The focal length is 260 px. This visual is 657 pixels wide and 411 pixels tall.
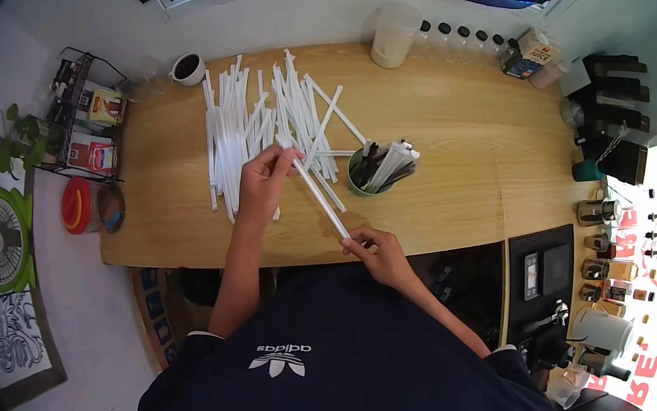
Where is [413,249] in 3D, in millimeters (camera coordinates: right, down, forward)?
(192, 101, 565)

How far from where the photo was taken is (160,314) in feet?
2.445

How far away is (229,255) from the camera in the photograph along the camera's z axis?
0.372 meters

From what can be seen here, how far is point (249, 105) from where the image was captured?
0.575 m

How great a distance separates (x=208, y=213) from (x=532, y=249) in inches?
32.41

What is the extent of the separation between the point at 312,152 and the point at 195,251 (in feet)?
1.200

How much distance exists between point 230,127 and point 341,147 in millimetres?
260

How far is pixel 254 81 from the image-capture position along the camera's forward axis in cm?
58.2

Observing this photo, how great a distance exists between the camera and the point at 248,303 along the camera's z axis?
1.227 feet

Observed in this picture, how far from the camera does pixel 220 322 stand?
355mm

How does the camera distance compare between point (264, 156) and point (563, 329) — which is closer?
point (264, 156)

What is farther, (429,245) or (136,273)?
(136,273)

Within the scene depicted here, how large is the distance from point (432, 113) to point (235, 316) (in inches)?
23.58

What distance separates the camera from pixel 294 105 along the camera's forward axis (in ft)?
1.858

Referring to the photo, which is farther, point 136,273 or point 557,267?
point 136,273

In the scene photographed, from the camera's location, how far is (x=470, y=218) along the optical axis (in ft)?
1.829

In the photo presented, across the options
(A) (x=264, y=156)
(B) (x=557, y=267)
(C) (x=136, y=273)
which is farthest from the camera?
(C) (x=136, y=273)

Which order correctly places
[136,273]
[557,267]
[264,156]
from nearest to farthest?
1. [264,156]
2. [557,267]
3. [136,273]

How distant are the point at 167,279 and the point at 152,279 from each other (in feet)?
0.304

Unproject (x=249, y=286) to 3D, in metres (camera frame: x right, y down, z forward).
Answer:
(-0.123, 0.125, 0.378)

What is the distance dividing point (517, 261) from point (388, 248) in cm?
41.1

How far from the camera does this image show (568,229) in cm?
53.6

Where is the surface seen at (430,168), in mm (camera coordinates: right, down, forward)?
(240, -88, 579)
